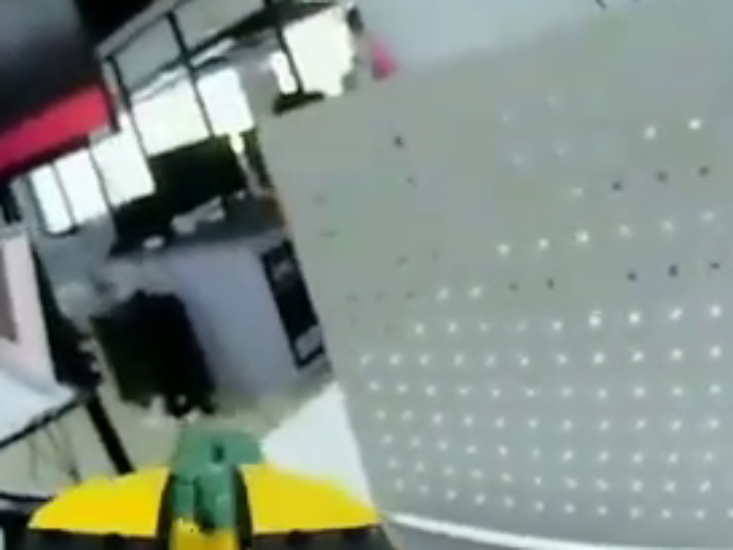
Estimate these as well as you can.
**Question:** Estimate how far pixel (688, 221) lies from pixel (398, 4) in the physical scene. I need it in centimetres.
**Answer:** It's about 270.1 cm.

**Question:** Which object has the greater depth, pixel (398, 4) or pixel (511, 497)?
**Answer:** Pixel (398, 4) is more distant.

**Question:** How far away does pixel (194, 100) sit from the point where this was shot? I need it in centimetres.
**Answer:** The camera is 446.0 cm from pixel (194, 100).

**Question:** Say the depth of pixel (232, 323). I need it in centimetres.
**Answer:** Pixel (232, 323) sits about 256.3 cm away.

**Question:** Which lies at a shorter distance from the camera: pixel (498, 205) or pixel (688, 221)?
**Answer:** Pixel (688, 221), it seems.

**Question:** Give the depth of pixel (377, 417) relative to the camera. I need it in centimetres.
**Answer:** 46.0 cm.

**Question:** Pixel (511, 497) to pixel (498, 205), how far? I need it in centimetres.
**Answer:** Estimated: 23.0 cm.

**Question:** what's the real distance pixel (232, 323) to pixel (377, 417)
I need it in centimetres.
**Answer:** That's roughly 219.5 cm.

